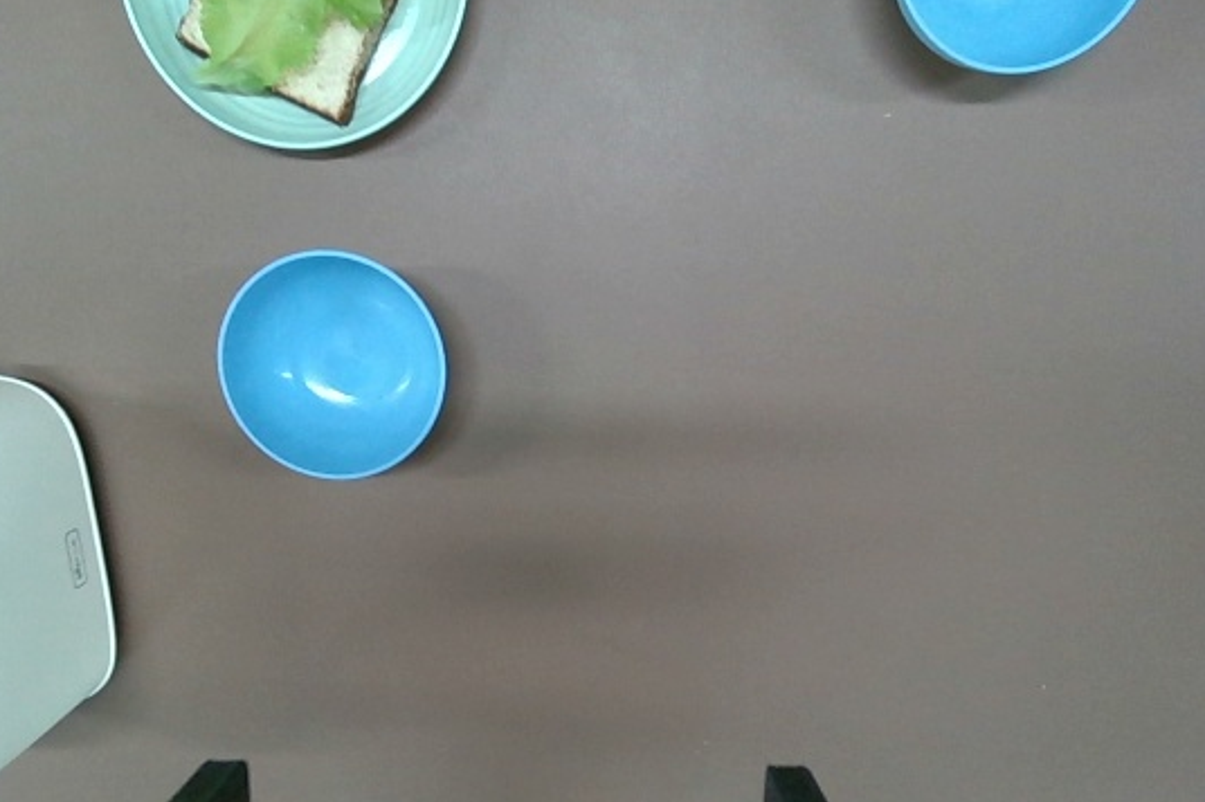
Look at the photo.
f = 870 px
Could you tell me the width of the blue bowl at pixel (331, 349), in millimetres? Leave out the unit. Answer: 133
